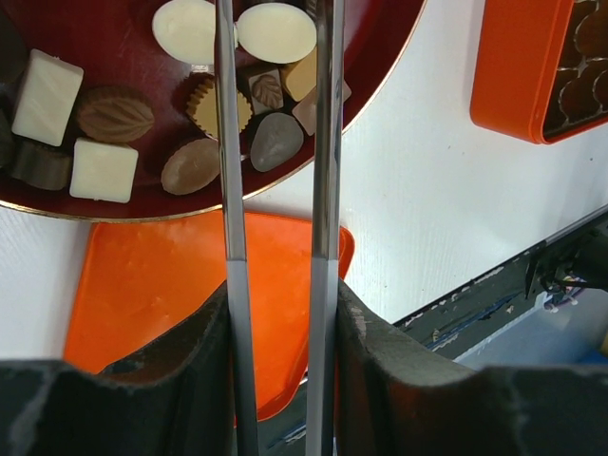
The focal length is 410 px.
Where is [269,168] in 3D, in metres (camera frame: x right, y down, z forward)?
(-0.020, -0.034, 0.234)

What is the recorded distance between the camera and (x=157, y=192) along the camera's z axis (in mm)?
212

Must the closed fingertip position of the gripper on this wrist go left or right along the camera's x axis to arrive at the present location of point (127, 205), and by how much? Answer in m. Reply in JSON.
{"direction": "left", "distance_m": 0.080}

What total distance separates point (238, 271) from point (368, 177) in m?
0.214

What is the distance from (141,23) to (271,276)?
17.4 centimetres

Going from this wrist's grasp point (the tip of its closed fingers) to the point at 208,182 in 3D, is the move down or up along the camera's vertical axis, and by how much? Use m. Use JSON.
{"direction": "up", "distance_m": 0.043}

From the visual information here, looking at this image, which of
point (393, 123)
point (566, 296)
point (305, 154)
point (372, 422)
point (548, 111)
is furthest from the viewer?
point (566, 296)

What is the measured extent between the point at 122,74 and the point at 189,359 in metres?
0.162

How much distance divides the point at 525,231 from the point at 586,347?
487 mm

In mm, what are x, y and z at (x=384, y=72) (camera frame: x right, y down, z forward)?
(46, -90, 239)

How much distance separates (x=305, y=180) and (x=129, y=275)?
0.125 metres

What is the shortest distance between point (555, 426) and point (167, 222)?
0.223 metres

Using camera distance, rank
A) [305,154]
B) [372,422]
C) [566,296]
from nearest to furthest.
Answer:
[372,422]
[305,154]
[566,296]

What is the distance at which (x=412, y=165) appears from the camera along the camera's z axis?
325mm

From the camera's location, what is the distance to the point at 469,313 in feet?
1.595

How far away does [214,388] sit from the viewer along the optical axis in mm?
89

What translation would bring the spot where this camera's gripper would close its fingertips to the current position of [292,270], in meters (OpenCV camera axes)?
(-0.002, 0.011, 0.149)

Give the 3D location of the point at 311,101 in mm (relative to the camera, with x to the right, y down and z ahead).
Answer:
(4, -70, 228)

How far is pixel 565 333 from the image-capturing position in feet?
2.293

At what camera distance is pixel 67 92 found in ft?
0.552

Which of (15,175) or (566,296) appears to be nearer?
(15,175)

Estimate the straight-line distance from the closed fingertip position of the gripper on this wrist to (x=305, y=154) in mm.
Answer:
108

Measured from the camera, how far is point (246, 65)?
0.690 ft

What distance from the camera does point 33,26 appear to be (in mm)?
163

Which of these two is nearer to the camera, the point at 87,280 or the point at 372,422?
the point at 372,422

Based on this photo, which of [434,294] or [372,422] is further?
[434,294]

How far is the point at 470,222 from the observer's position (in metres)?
0.404
